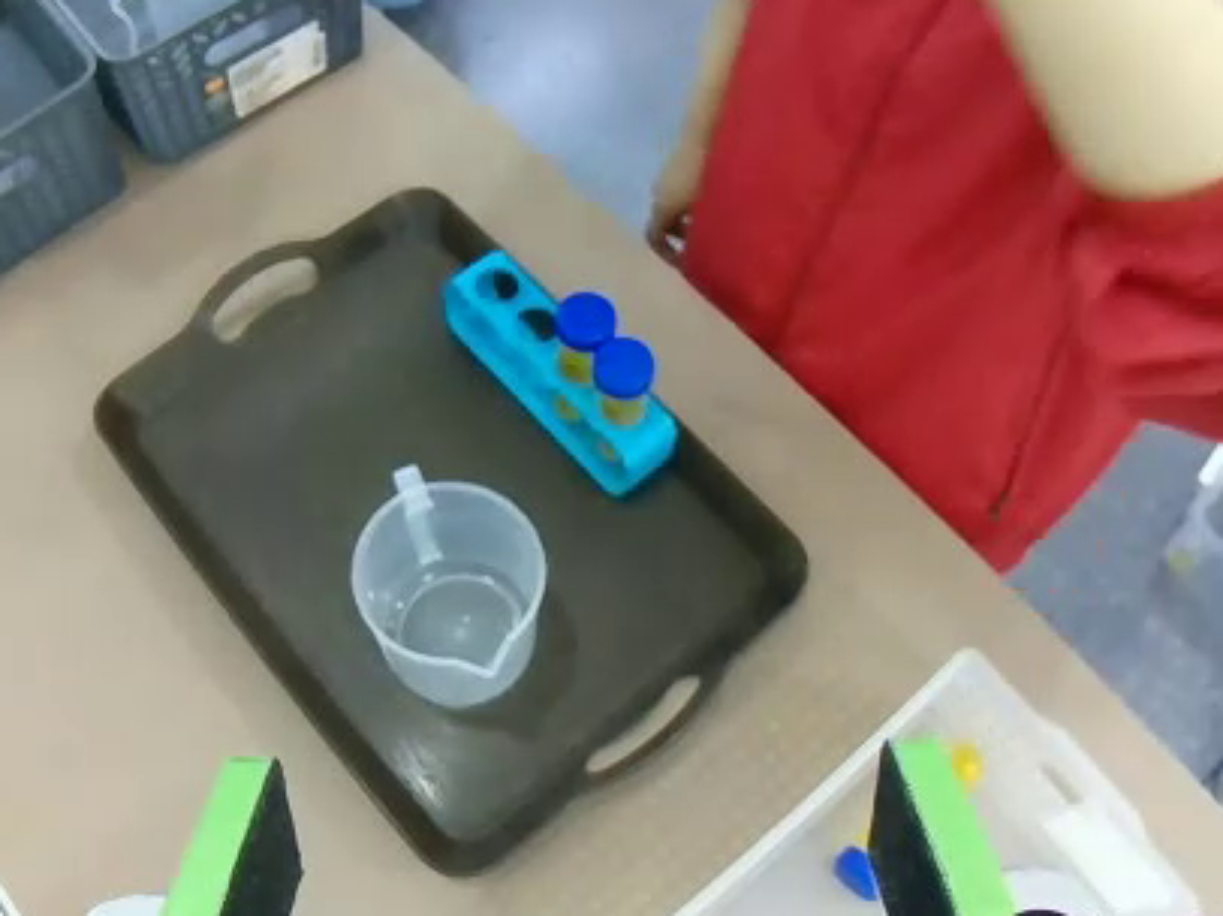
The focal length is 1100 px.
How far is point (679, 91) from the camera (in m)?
2.068
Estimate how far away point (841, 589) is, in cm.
66.0
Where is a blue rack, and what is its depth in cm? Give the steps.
Pixel: (495, 305)
Opposite edges: (458, 273), (654, 469)
Span in pixels = √((654 − 458)² + (469 − 273)²) = 277 px
Real span ≈ 17.5 cm
Distance from the camera = focal length × real span ÷ span in pixels = 1100 × 17.5 ÷ 277 = 69.5 cm
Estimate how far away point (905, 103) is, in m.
0.547
